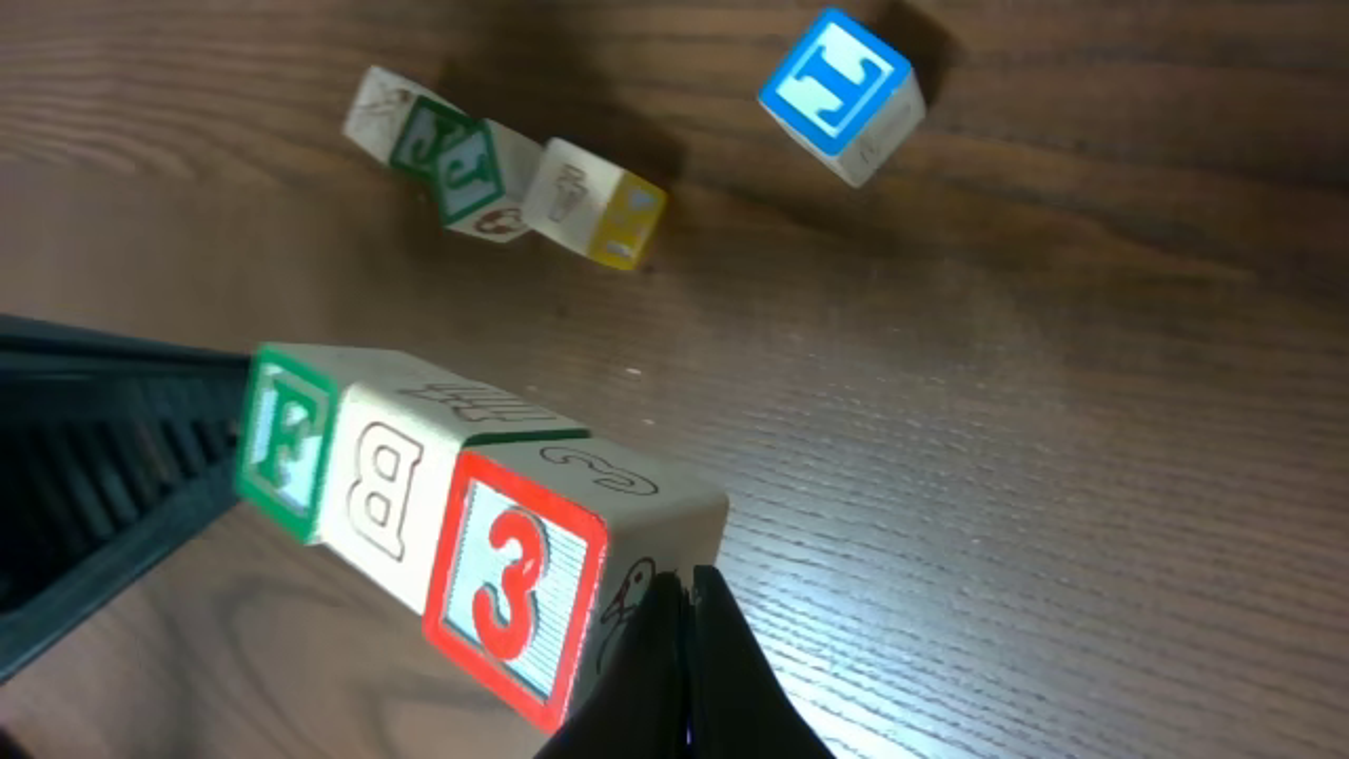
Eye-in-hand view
### What's the blue-faced block @ (839, 95)'s width? Tell me briefly.
About 39 mm, judging by the image.

### how far the pale block @ (578, 517) from the blue-faced block @ (839, 95)
Answer in a sentence.
That's roughly 139 mm.

### Is the green-faced cube @ (490, 157) nearer the camera than the blue-faced block @ (839, 95), or is it the reverse? Answer in a sentence.
That's the blue-faced block.

